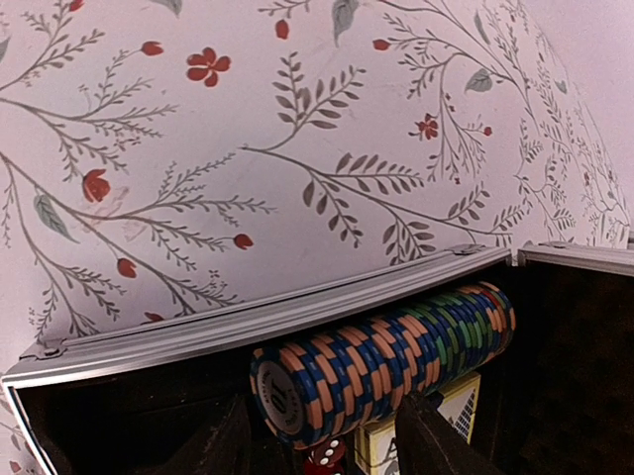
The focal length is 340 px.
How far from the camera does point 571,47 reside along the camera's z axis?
0.24 metres

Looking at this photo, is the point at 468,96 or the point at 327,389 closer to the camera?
the point at 327,389

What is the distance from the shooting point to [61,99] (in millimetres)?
91

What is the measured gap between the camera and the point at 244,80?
0.391 ft

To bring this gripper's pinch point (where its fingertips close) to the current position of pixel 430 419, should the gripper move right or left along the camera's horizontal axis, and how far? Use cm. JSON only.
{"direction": "right", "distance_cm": 2.7}

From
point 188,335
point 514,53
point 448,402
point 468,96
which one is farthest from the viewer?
point 514,53

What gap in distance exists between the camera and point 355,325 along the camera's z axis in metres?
0.12

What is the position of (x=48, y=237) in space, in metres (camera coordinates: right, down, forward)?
(-0.095, 0.000, 0.093)

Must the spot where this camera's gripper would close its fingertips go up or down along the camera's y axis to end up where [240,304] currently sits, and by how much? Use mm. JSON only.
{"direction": "up", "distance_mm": 27}

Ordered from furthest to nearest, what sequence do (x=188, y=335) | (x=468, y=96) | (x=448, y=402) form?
(x=468, y=96), (x=448, y=402), (x=188, y=335)

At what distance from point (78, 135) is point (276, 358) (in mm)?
104

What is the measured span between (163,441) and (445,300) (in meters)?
0.13

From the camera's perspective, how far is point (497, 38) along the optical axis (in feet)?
0.60

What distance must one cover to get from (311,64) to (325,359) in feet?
0.38

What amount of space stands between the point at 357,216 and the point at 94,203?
0.341 feet

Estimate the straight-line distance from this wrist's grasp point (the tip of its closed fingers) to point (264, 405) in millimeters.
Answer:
29

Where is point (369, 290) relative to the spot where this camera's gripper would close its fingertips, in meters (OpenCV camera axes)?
(0.016, -0.033, 0.023)

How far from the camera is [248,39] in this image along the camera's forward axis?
0.12 meters

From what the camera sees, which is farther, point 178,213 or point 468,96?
point 468,96

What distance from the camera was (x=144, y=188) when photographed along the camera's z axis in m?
0.11

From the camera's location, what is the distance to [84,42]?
0.300ft

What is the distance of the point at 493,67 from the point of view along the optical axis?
18.1cm

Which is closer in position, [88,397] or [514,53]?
[88,397]

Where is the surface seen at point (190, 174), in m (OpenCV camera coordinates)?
(-0.046, -0.022, 0.114)

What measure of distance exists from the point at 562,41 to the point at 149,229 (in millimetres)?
373

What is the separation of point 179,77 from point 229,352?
104mm

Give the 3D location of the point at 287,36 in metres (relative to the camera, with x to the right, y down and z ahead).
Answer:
(-0.013, -0.084, 0.125)
